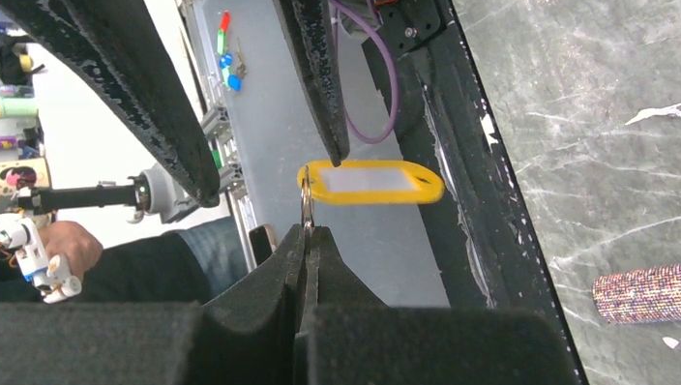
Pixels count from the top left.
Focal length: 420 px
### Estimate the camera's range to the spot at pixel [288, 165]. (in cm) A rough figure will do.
69 cm

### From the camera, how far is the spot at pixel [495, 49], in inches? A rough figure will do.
16 in

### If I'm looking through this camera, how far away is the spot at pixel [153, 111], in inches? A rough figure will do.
3 in

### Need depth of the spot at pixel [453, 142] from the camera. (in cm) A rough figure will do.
45 cm

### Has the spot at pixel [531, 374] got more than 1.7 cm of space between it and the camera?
Yes

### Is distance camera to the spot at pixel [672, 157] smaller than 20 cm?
No

